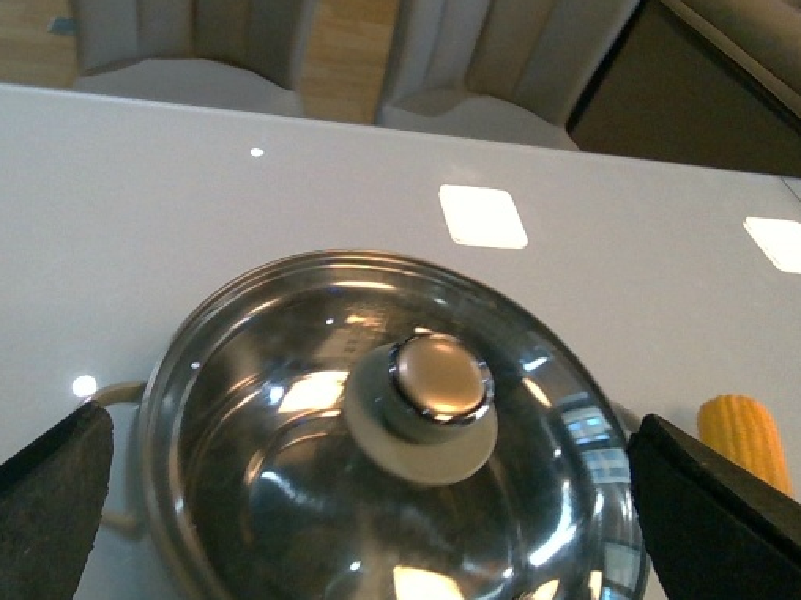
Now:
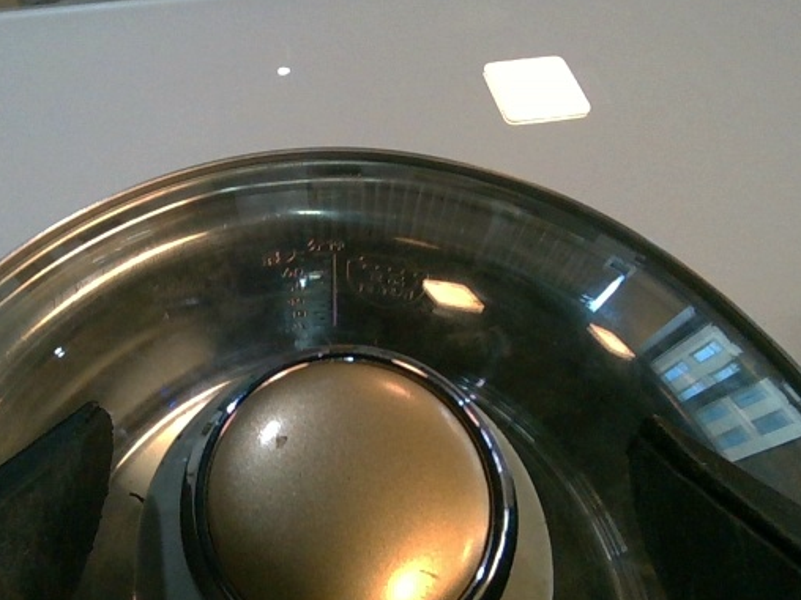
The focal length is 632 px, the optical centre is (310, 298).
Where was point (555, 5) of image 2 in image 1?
[514, 178]
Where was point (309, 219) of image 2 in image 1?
[378, 293]
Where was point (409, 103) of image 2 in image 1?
[408, 227]
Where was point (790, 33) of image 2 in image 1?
[660, 230]
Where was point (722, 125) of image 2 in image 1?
[609, 281]
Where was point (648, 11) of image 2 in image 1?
[574, 195]
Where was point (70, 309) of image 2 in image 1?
[256, 315]
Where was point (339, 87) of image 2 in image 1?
[362, 206]
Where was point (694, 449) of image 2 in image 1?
on the gripper
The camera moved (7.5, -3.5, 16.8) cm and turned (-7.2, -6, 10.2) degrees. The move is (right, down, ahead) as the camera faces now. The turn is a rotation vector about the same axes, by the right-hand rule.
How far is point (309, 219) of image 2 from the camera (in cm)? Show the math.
In image 1: (378, 293)
Lens distortion: small
Corrected for the turn = (378, 293) rotated by (7.2, 6, -10.2) degrees = (438, 194)
Disparity in x = 438 - 309 = 129 px
Pixels from centre = 438 - 310 = 128 px
Depth = (focal length * move right - pixels from centre * move ahead) / disparity = (632 * 7.5 - 128 * 16.8) / 129 = (4740 - 2150.4) / 129 = 2589.6 / 129 = 20.1 cm
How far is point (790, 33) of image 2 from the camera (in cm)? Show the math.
In image 1: (660, 230)
Lens distortion: small
Corrected for the turn = (660, 230) rotated by (7.2, 6, -10.2) degrees = (737, 67)
Disparity in x = 737 - 790 = -53 px
Pixels from centre = 737 - 310 = 427 px
Depth = (focal length * move right - pixels from centre * move ahead) / disparity = (632 * 7.5 - 427 * 16.8) / (-53) = (4740 - 7173.6) / (-53) = -2433.6 / (-53) = 45.9 cm
